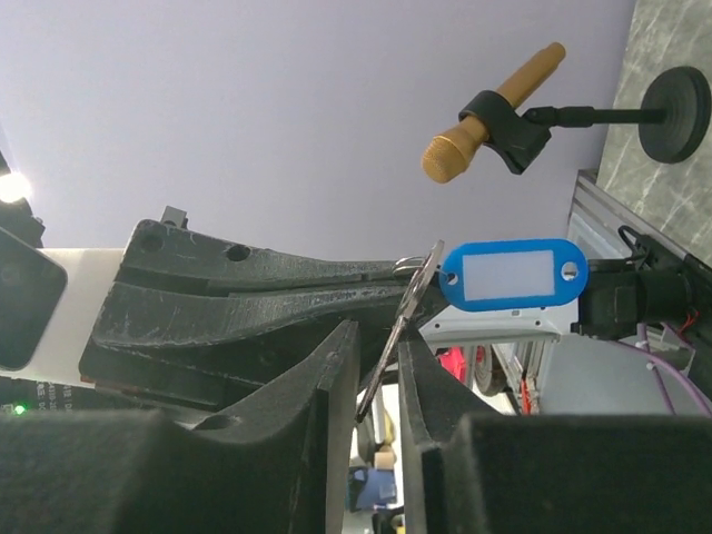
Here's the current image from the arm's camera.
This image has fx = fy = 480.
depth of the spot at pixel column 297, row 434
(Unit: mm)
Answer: Depth: 67mm.
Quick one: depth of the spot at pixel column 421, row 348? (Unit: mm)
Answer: Somewhere near 112mm.
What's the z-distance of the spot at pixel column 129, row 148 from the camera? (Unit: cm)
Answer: The camera is 74.7cm from the spot at pixel column 129, row 148.
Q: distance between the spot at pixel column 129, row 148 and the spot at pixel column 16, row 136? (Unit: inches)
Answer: Best guess: 6.2in.
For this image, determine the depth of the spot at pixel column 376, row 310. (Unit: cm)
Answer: I'd estimate 15.7cm.
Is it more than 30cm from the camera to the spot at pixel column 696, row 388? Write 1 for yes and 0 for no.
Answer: 1
